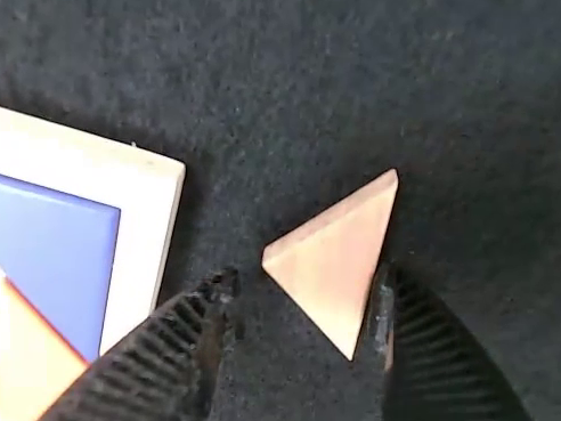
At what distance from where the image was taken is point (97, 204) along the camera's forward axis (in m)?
0.11

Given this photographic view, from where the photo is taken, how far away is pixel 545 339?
13.2 centimetres

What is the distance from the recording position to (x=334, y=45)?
99mm

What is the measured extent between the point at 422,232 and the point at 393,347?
0.03 meters

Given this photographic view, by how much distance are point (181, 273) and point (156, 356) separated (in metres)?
0.03

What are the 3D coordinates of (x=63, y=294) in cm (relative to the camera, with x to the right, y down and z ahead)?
(-5.1, 2.0, 12.1)

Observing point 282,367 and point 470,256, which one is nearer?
point 470,256

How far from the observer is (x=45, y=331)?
127mm

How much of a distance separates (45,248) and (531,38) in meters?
0.11

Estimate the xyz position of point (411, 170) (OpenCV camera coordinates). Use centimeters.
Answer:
(2.8, -0.9, 11.1)

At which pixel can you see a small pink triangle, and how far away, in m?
(335, 258), 0.119 m

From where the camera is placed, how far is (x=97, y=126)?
110 millimetres

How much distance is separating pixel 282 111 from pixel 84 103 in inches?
1.61

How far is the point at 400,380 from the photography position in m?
0.09

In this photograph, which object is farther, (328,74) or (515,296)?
(515,296)

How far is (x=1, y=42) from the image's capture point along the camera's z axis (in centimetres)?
10.3

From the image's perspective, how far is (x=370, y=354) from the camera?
0.455ft

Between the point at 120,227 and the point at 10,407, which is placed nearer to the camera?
the point at 120,227
